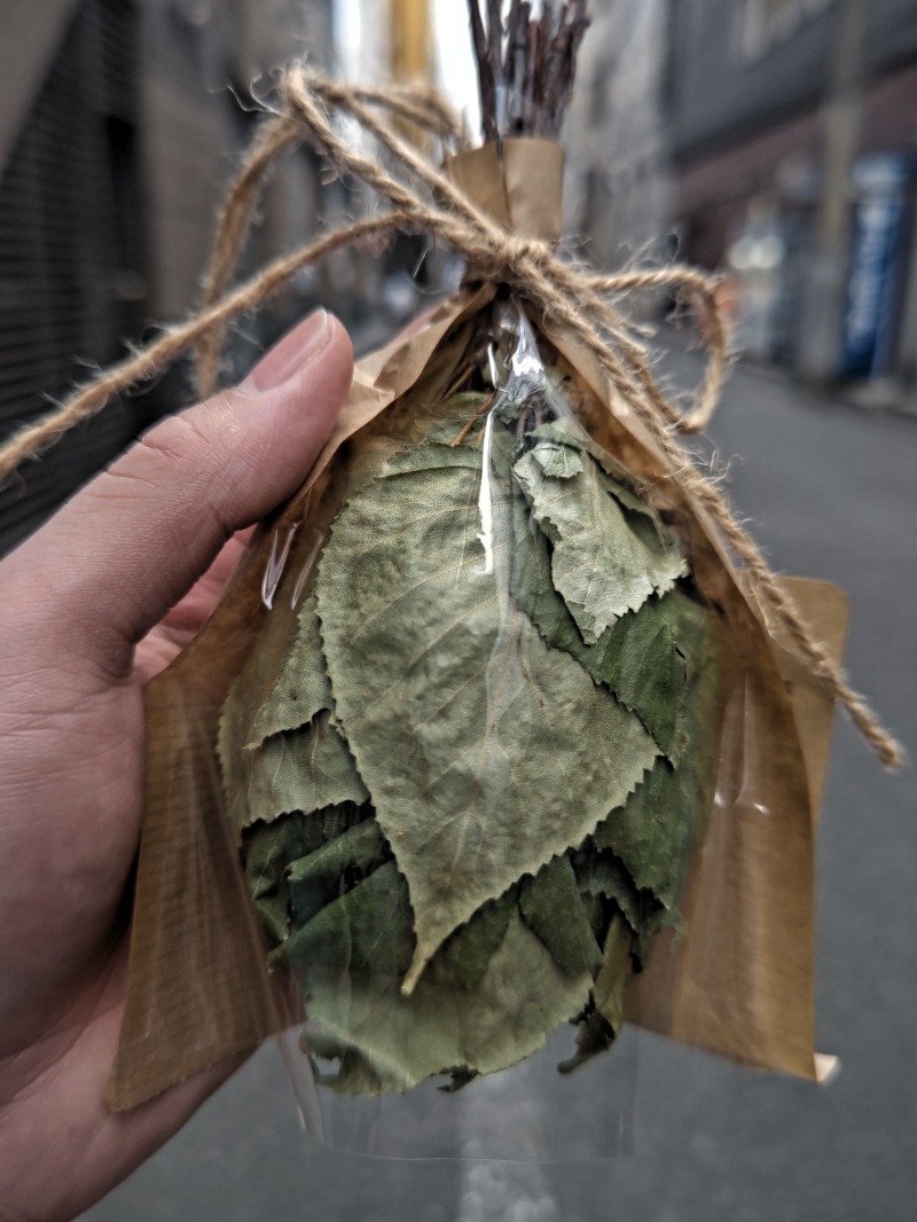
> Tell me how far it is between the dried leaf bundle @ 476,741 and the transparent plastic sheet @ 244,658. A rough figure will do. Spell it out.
five centimetres
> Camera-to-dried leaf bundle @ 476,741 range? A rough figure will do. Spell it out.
twenty centimetres
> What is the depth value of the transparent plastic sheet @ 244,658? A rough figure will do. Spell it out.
twenty-three centimetres
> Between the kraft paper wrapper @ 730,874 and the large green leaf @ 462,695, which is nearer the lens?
the large green leaf
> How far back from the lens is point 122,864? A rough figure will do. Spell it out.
twenty-five centimetres
